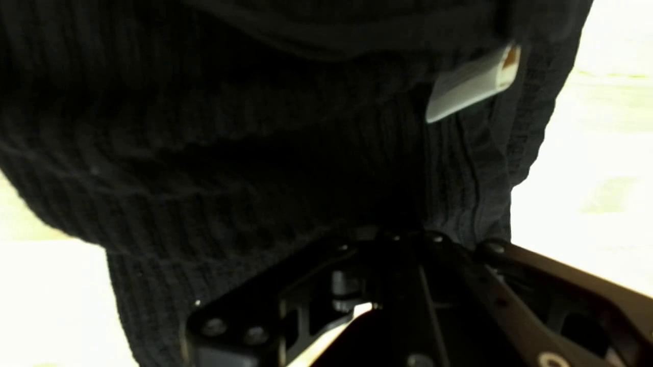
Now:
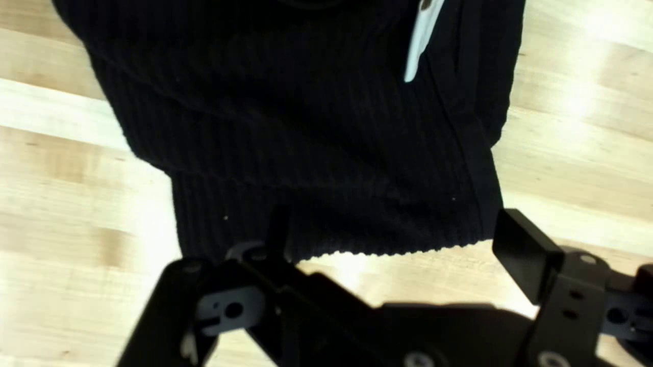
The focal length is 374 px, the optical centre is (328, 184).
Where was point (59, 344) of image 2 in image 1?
out of view
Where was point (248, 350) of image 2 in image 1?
out of view
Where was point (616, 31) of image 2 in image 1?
out of view
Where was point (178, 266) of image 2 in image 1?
on the gripper
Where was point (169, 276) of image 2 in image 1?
on the gripper
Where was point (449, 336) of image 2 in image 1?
on the gripper
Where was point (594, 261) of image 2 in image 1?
on the gripper
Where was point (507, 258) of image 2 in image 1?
on the gripper
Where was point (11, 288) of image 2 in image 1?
out of view
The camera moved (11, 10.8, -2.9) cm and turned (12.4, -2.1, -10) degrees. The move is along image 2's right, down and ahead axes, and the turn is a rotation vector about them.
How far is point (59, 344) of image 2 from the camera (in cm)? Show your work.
Match in image 1: out of view, so can't triangulate
Depth by eye ≈ 26.3 cm
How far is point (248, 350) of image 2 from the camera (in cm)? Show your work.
Match in image 1: out of view, so can't triangulate
Depth by eye ≈ 28.6 cm
